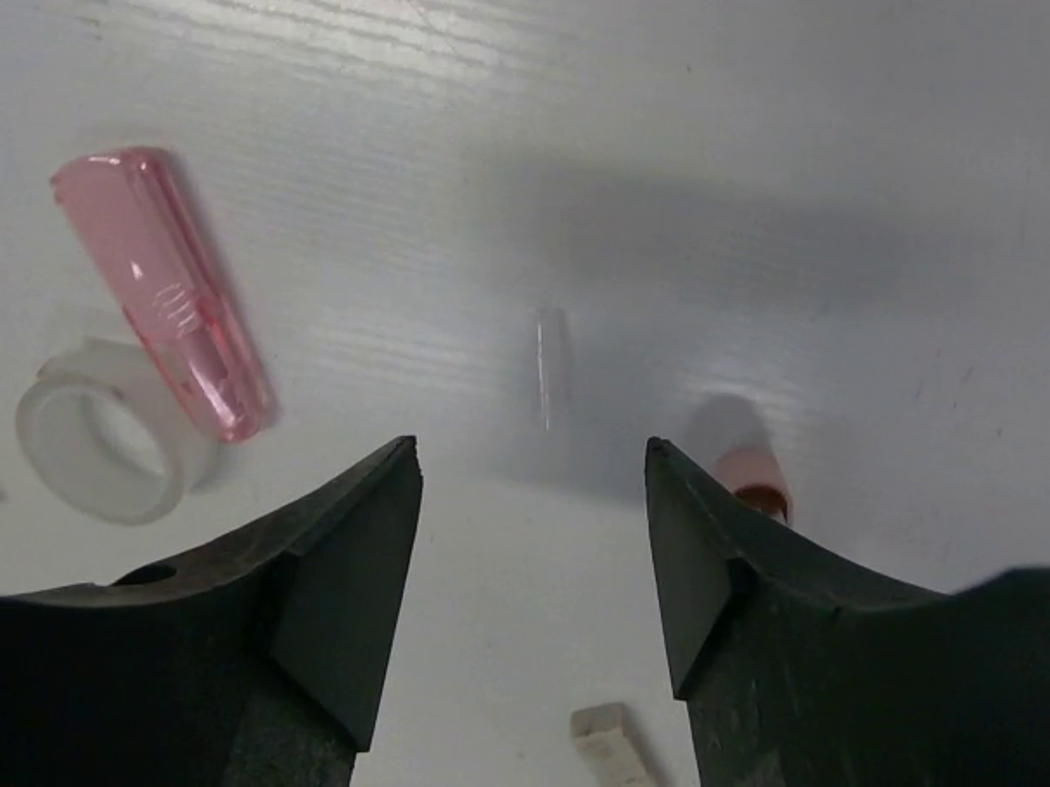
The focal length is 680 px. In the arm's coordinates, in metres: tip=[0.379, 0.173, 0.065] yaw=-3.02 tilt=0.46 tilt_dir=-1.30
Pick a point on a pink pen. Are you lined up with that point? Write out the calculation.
Pink pen: pixel (120, 199)
Spot straight below the gripper: (549, 367)
Error right in the image ≈ -0.105 m
Error up in the image ≈ 0.048 m
Image right, in the arm's axes = (cos(yaw), sin(yaw)) = (cos(-3.02), sin(-3.02)) = (-0.993, -0.121)
Image up, in the arm's axes = (-sin(yaw), cos(yaw)) = (0.121, -0.993)
Move = error right · image right + error up · image up = -0.105 · (-0.993, -0.121) + 0.048 · (0.121, -0.993) = (0.110, -0.035) m
Target = tip + move = (0.379, 0.173) + (0.110, -0.035) = (0.489, 0.138) m
Distance to move = √(0.110² + (-0.035)²) = 0.115 m
Lined up (within 0.02 m)? 0.115 ≥ 0.02, so no
